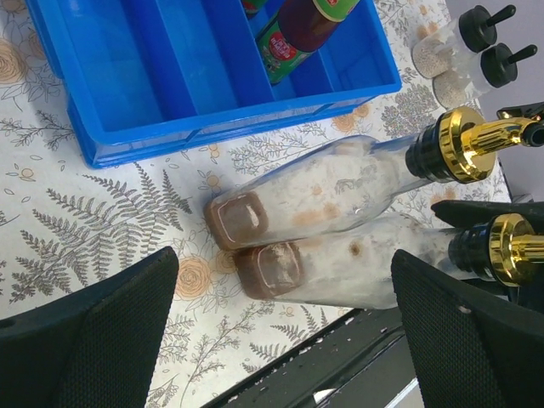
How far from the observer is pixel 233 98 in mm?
401

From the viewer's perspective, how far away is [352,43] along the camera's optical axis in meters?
0.459

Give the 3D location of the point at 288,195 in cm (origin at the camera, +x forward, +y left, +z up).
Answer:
(24.5, -1.1, 0.5)

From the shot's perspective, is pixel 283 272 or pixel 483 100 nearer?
pixel 283 272

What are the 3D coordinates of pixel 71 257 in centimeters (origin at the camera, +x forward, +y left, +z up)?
(30.4, 16.3, -4.4)

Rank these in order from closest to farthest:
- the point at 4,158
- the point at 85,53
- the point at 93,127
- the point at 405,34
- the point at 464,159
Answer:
1. the point at 464,159
2. the point at 93,127
3. the point at 4,158
4. the point at 85,53
5. the point at 405,34

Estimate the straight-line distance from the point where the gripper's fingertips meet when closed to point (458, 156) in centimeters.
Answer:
8.7

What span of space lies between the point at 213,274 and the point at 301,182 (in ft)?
0.558

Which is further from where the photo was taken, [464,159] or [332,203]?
[332,203]

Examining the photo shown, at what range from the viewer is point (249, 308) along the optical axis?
374 mm

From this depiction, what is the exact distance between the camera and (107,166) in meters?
0.324

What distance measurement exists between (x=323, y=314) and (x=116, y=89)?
318 millimetres

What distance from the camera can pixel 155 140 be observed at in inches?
11.32

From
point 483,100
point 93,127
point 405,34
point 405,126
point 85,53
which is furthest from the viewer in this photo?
point 483,100

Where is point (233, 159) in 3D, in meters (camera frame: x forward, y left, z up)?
(0.395, 0.041, 0.048)

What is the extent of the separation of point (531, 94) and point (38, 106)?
78.6cm

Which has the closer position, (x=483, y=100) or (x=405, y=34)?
(x=405, y=34)

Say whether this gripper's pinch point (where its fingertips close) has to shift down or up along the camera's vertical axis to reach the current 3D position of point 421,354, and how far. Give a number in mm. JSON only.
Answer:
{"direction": "down", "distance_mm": 28}

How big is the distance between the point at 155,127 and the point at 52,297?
0.157m

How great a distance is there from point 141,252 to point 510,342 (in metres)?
0.310

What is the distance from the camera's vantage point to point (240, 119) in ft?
1.011

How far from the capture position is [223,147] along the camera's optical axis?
1.284 ft

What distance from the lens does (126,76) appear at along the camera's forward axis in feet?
1.145

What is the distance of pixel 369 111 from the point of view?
0.519 m

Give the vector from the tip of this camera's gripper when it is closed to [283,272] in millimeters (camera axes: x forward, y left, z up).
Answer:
(127, -3, -31)

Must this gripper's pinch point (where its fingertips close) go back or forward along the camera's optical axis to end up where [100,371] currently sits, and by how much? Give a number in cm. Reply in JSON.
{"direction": "back", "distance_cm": 6.0}

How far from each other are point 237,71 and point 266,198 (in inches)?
7.48
